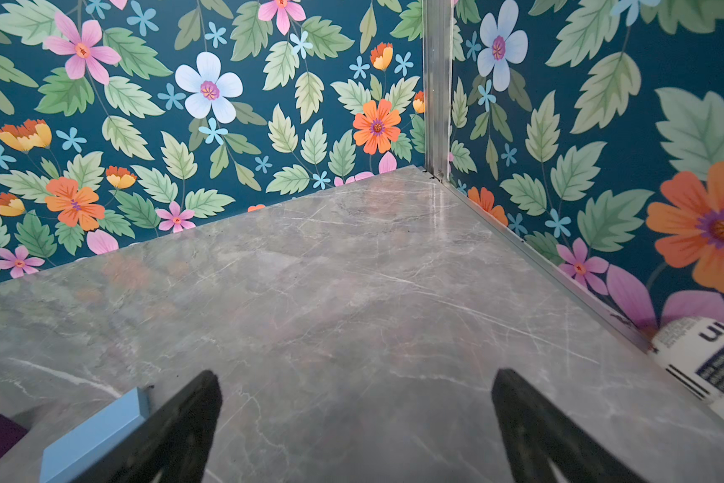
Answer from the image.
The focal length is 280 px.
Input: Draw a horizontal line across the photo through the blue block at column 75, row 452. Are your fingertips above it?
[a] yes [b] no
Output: a
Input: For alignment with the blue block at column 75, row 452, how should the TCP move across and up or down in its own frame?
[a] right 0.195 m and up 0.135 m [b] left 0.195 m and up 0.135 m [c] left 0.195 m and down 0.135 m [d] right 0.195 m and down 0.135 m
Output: c
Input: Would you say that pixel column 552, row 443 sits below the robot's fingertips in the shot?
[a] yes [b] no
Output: a
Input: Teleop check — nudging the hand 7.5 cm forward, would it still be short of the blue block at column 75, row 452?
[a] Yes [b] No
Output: b
